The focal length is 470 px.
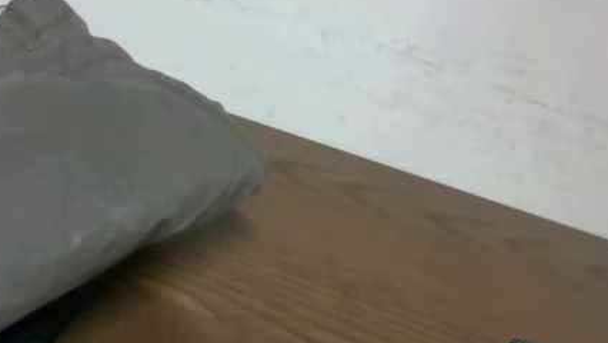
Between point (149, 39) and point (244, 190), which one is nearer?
point (244, 190)

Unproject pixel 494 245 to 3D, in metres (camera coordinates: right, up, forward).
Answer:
(0.216, -0.084, 0.533)

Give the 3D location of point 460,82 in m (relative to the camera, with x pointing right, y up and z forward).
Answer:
(0.186, 0.105, 0.571)

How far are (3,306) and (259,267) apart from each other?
0.685 feet

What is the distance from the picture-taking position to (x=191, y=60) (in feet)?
1.943

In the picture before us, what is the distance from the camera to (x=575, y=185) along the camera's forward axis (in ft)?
2.012

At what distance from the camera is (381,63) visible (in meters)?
0.571

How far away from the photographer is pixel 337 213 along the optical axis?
48.4 cm

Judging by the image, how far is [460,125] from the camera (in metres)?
0.593

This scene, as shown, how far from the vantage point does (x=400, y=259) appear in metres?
0.446

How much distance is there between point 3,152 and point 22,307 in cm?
8.3

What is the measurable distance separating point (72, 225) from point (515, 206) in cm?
57.6

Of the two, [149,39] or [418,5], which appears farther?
[149,39]

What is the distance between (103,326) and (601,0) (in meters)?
0.580

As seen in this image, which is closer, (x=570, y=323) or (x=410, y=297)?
(x=410, y=297)

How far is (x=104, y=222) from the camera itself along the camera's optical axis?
22.8cm

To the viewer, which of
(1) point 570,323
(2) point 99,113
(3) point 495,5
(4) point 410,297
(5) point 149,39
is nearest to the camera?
(2) point 99,113

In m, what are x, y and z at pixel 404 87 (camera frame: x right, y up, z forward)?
(0.121, 0.101, 0.579)

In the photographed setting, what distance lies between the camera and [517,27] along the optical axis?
1.777 feet

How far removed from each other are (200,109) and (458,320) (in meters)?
0.276

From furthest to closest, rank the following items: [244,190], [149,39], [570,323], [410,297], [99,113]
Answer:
1. [149,39]
2. [570,323]
3. [410,297]
4. [244,190]
5. [99,113]

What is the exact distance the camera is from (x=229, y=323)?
12.27 inches

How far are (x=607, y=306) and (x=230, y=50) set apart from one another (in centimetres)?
51.1
